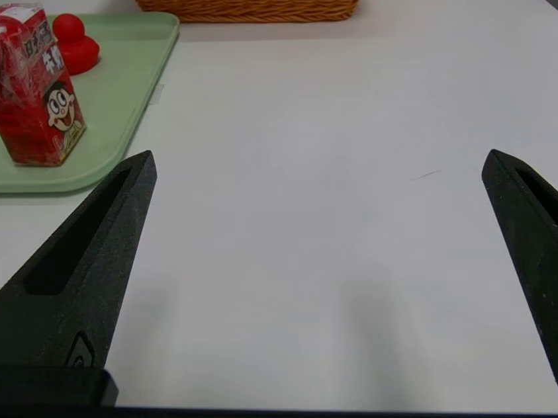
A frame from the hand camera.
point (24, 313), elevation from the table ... 12.1 cm
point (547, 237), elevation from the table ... 11.2 cm
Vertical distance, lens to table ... 18.1 cm
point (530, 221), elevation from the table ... 11.0 cm
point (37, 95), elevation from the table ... 5.3 cm
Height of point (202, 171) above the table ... 0.0 cm
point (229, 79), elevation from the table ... 0.0 cm
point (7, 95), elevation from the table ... 5.8 cm
